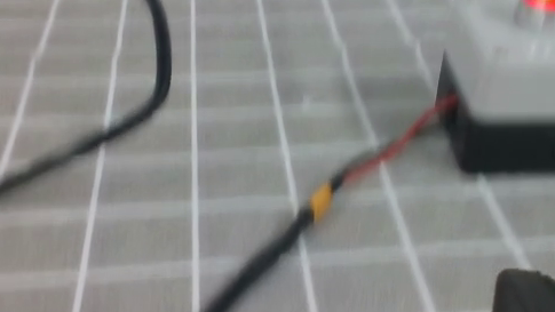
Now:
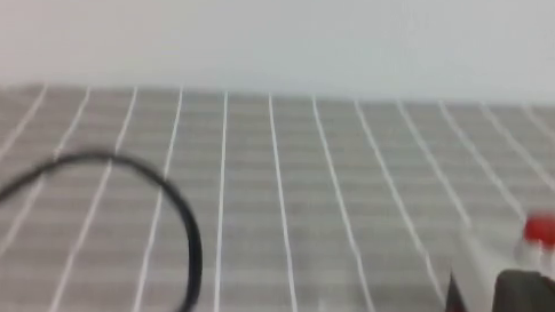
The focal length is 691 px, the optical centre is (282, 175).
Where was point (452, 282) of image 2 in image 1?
[445, 62]
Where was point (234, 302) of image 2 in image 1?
[212, 103]
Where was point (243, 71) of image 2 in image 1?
out of view
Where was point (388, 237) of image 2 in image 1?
[375, 30]
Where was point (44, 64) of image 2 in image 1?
out of view
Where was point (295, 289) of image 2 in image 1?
[277, 88]
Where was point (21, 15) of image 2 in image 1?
out of view
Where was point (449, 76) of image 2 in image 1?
out of view
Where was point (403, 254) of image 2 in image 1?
[391, 46]
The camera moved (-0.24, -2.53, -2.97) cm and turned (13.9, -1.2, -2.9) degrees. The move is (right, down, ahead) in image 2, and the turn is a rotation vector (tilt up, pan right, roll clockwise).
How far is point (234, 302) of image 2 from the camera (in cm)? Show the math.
Match in image 1: (212, 103)
Lens distortion: small
Without the rotation = (212, 103) rotated by (-13.9, 1.2, 2.9) degrees = (226, 268)
Disparity in y = 268 - 302 = -34 px
Pixels from centre = 268 - 175 = 93 px
Depth = (focal length * move down - pixels from centre * move ahead) / disparity = (691 * (-2.53) - 93 * (-2.97)) / (-34) = (-1748.23 - (-276.21)) / (-34) = -1472.02 / (-34) = 43.3 cm
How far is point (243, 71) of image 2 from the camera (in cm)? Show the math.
Match in image 1: out of view, so can't triangulate
Depth by eye ≈ 76.7 cm
